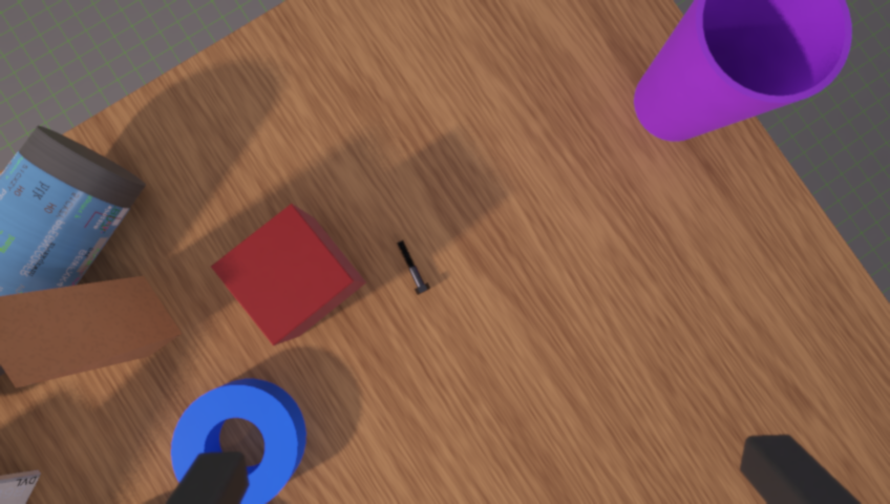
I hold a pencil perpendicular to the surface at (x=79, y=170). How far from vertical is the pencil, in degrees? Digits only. 32
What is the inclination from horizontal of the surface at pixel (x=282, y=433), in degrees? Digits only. 0
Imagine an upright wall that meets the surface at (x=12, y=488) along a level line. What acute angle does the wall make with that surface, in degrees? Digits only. 24
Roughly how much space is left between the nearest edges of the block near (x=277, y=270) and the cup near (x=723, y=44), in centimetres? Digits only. 18.6
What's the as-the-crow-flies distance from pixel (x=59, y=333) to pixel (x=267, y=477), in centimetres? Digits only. 12.0
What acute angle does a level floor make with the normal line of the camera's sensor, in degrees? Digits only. 85
